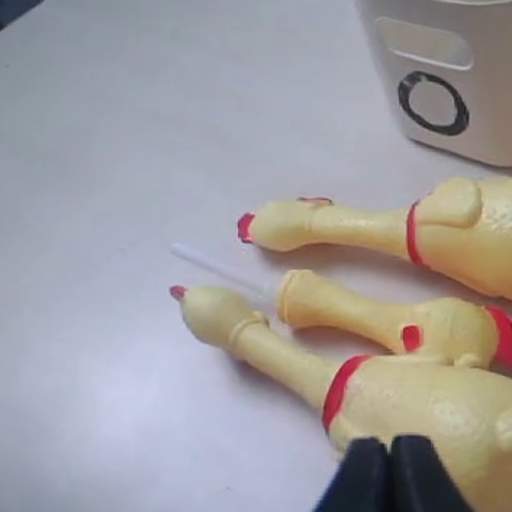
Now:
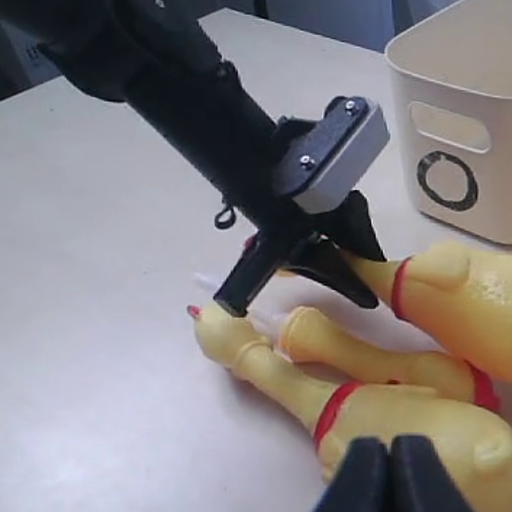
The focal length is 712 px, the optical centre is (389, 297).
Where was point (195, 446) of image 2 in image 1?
[198, 438]
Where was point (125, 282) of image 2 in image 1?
[102, 260]
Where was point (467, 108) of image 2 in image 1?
[445, 21]
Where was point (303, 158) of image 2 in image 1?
moved
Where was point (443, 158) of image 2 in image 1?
[423, 79]
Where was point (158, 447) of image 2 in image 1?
[161, 444]
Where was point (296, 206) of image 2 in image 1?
moved
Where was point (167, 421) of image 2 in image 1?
[166, 413]
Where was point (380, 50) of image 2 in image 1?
out of view
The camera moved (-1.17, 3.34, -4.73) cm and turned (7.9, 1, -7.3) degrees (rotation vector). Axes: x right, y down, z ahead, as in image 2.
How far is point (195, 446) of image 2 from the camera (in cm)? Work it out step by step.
Match in image 1: (198, 438)
Lens distortion: small
With the camera's turn undone = (198, 438) rotated by (-7.9, -1, 7.3) degrees = (154, 517)
Disparity in y = 517 - 446 = 71 px
Pixels from centre = 517 - 297 = 220 px
Depth = (focal length × move down - pixels from centre × move ahead) / disparity = (712 × 3.34 - 220 × (-4.73)) / 71 = (2378.08 - (-1040.6)) / 71 = 3418.68 / 71 = 48.2 cm
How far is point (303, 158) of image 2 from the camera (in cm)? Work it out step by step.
Match in image 1: it moved, so can't triangulate
Depth ≈ 39.0 cm
